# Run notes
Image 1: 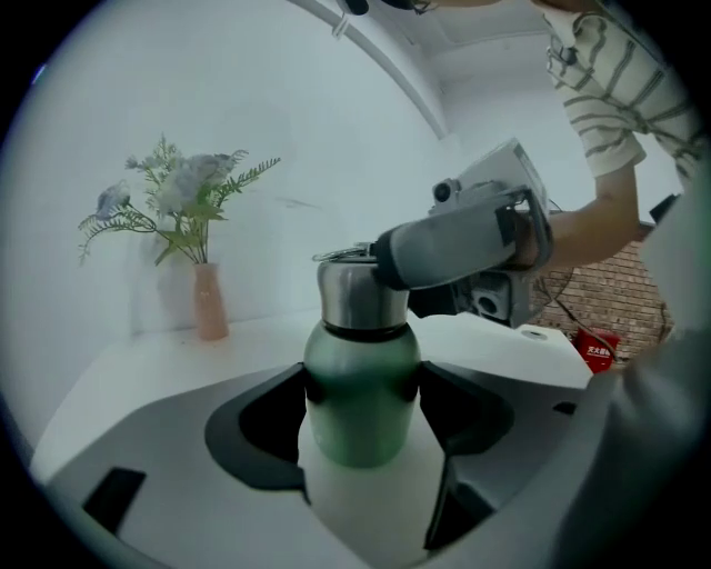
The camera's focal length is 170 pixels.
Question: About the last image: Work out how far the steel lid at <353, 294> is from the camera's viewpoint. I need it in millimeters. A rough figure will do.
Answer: ~82 millimetres.

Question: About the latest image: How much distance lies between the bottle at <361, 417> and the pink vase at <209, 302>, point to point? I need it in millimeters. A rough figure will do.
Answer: ~289 millimetres.

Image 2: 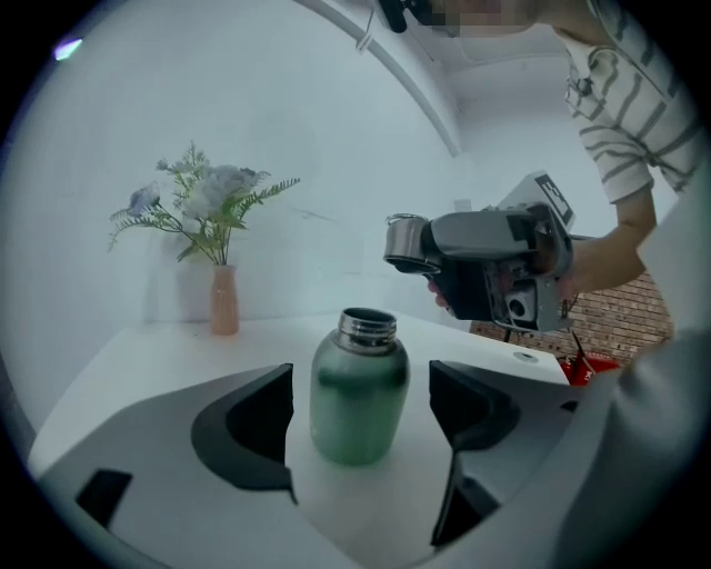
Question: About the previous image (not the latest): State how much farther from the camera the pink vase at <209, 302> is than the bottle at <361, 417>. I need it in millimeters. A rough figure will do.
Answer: ~137 millimetres.

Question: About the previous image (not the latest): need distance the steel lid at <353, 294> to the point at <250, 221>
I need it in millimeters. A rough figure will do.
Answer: ~362 millimetres.

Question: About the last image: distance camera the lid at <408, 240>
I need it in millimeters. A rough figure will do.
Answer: ~107 millimetres.

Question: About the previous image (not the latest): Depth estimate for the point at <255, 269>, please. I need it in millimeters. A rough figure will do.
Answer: ~341 millimetres.

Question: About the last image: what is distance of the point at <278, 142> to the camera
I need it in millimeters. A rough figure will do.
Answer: ~332 millimetres.

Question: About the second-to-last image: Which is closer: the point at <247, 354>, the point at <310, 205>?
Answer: The point at <247, 354>.

